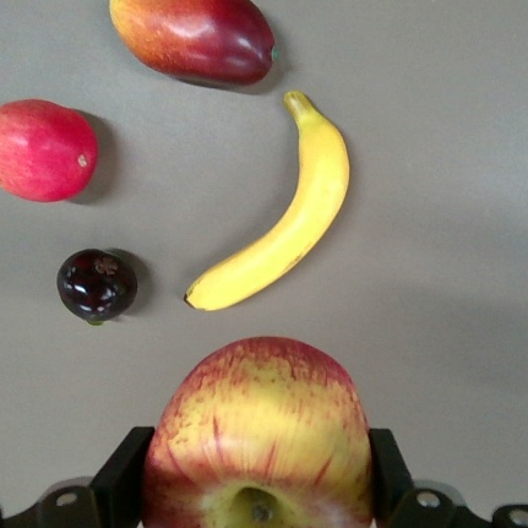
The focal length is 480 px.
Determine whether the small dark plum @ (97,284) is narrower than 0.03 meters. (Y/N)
N
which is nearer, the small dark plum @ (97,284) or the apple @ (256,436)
apple
